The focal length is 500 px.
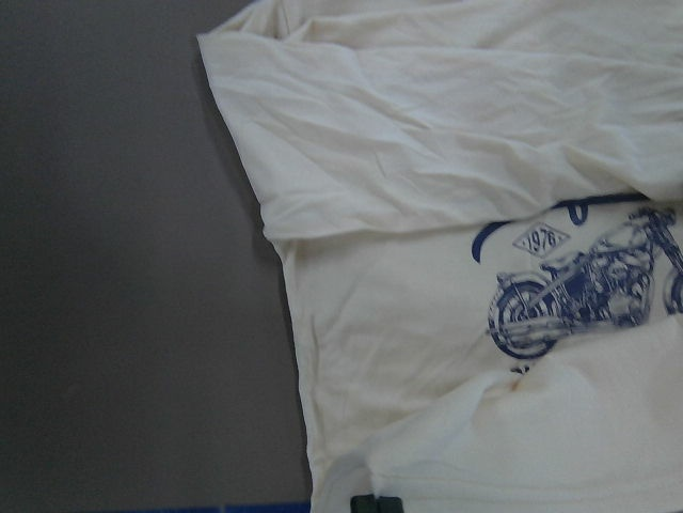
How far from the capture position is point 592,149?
33.6 cm

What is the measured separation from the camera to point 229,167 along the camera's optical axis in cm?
32.6

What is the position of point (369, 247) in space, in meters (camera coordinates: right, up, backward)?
(0.018, 0.008, -0.326)

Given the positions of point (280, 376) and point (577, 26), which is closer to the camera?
point (280, 376)

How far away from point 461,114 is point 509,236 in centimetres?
8.7

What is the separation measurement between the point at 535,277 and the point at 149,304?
0.250m

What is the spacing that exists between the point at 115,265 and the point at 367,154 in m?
0.176

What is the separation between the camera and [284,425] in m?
0.314

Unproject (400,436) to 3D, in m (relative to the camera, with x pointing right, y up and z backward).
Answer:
(0.023, -0.069, -0.195)

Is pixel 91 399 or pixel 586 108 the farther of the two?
pixel 586 108

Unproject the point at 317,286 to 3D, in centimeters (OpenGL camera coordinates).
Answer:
(-1.6, -1.8, -32.3)

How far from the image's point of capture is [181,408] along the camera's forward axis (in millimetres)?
311

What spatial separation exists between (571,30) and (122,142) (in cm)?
31.4

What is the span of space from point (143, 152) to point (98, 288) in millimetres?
91

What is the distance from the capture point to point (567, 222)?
1.092 ft

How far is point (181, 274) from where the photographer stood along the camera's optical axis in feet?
1.042

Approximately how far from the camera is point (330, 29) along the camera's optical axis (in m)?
0.331

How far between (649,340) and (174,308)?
27.8 centimetres

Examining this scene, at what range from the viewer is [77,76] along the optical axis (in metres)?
0.323

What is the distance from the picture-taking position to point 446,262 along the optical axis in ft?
1.080

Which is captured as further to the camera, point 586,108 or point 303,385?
point 586,108
